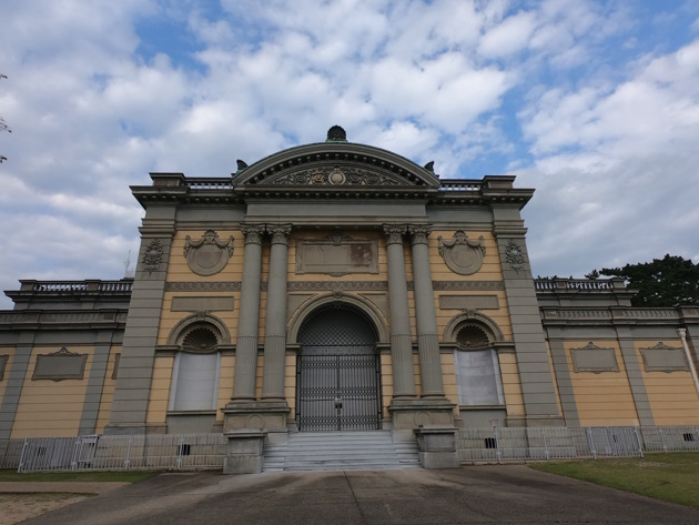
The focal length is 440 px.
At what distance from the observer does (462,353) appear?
21077mm

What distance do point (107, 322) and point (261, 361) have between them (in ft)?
31.1

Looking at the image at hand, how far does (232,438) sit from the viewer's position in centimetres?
1549

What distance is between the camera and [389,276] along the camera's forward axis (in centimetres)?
2100

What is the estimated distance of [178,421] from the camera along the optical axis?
19.0m

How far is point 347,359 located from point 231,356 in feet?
18.3

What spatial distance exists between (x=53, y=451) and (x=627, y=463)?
20476 mm

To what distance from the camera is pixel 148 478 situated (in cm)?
1430

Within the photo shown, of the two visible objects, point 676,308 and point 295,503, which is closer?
point 295,503

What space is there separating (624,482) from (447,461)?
5908mm

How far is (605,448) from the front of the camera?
1810 centimetres

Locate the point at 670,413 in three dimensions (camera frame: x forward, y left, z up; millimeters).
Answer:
(22453, -16215, -7585)

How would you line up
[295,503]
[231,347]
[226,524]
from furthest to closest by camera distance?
[231,347], [295,503], [226,524]

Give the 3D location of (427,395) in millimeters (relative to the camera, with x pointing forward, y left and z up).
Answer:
(19064, -3357, -5706)

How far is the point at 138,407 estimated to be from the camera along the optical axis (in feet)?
61.2

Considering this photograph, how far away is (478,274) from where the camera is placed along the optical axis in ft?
71.8

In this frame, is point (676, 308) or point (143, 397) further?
point (676, 308)

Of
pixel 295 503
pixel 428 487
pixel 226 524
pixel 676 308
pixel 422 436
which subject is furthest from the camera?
pixel 676 308

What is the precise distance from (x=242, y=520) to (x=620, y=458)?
15179 millimetres

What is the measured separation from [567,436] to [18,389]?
2594 cm

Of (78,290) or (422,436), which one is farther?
(78,290)

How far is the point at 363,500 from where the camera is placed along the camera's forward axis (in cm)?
956

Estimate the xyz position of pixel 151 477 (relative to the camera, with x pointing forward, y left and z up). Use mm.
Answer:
(14604, 6533, -7063)
